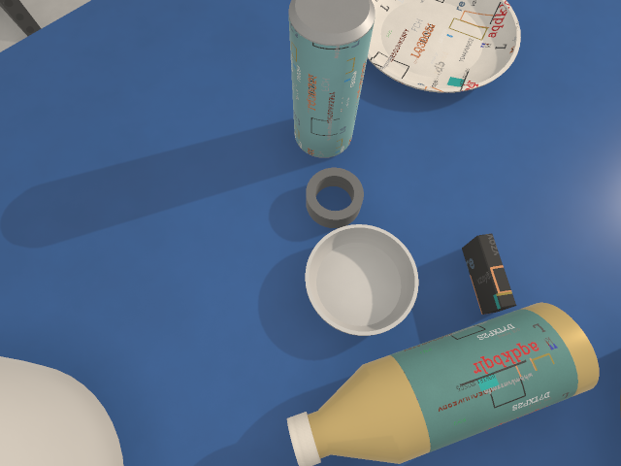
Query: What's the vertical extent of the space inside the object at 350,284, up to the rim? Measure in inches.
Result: 0.7
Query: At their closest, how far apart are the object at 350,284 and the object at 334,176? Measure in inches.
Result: 0.3
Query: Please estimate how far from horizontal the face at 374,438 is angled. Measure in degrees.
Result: 32
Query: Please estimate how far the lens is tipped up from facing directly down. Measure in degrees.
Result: 20
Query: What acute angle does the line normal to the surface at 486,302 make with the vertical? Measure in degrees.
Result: 90
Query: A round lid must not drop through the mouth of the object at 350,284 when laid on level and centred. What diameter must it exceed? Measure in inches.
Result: 3.1
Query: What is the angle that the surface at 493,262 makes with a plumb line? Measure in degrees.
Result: 89
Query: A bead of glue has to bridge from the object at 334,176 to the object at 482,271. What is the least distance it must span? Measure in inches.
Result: 3.5
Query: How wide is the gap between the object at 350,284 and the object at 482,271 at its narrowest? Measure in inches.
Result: 1.9
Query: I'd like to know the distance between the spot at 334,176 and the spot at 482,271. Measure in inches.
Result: 5.4
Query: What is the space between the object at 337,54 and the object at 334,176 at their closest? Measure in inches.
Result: 0.7
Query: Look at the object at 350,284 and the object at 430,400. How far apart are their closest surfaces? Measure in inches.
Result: 0.6
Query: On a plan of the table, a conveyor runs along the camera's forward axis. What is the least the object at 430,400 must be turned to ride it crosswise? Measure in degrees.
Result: 18
